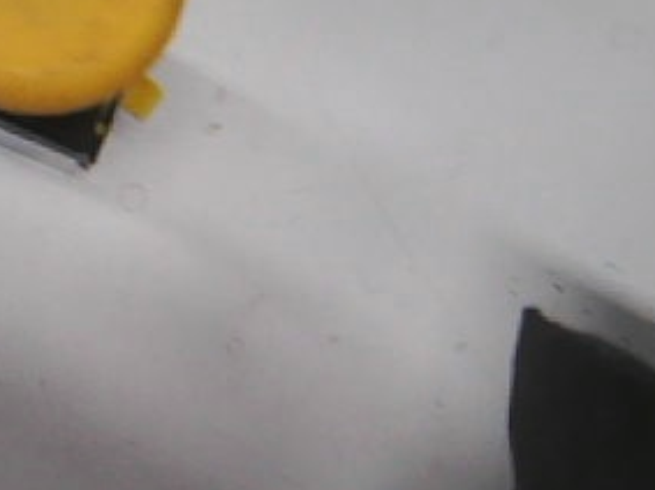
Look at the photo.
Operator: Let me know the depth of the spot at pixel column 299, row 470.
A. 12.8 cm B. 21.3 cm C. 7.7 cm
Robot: B.
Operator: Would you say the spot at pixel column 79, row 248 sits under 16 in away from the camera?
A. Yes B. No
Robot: A.
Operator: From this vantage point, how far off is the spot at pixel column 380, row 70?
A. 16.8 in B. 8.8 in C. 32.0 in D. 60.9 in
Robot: B.
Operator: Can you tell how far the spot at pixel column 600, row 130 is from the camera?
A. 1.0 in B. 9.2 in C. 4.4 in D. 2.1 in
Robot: B.
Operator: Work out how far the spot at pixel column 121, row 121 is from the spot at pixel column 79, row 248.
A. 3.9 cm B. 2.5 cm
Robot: B.
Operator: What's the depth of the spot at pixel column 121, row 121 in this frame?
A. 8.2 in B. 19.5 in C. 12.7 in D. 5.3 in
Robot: A.
